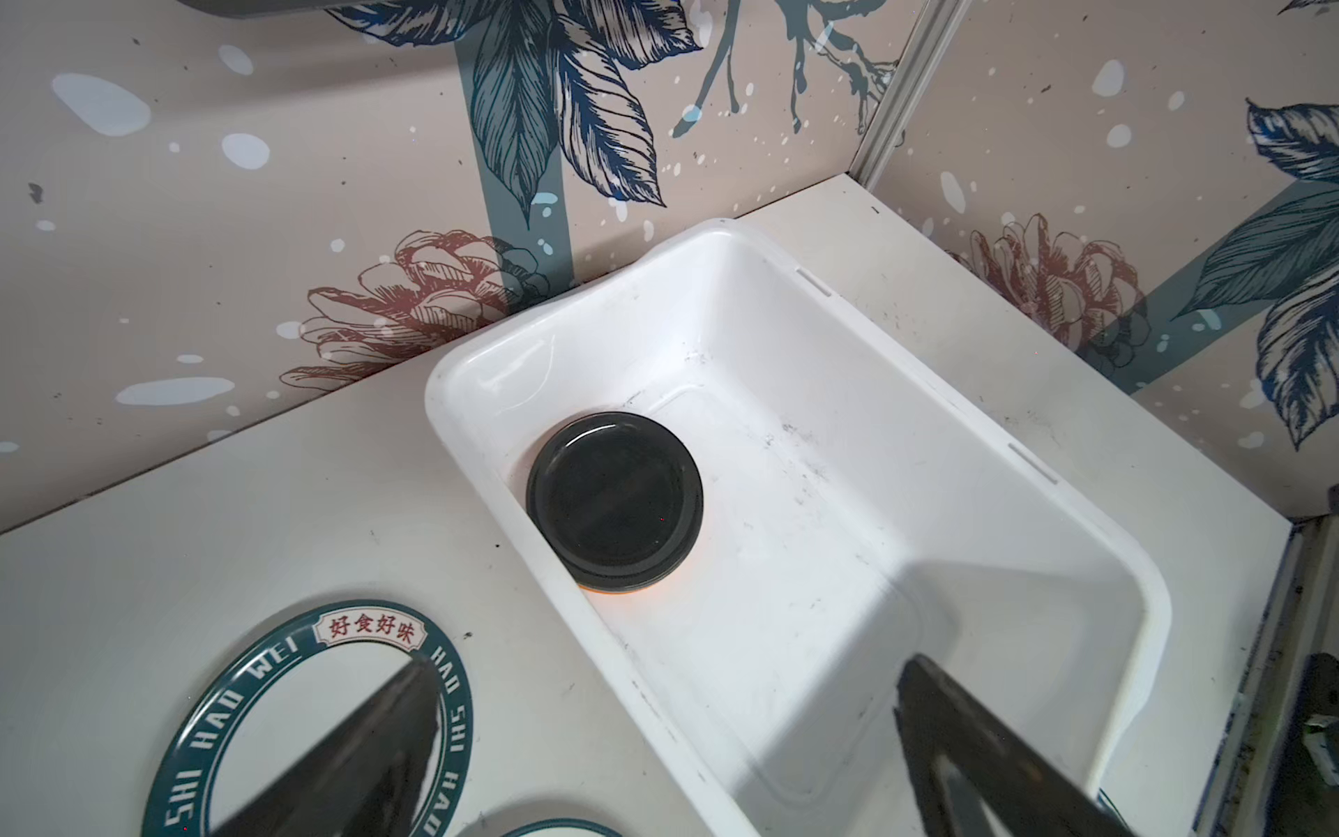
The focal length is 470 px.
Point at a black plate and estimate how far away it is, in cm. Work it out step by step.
Location: (616, 483)
Edge pixels: (567, 425), (671, 571)
Apparent size = √((671 − 567)² + (571 − 425)²) = 179 px
Real size ≈ 15.0 cm
Distance = focal length × real size / apparent size = 470 × 15.0 / 179 = 39.4 cm
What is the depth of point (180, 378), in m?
0.38
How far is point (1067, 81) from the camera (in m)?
0.58
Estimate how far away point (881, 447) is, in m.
0.42
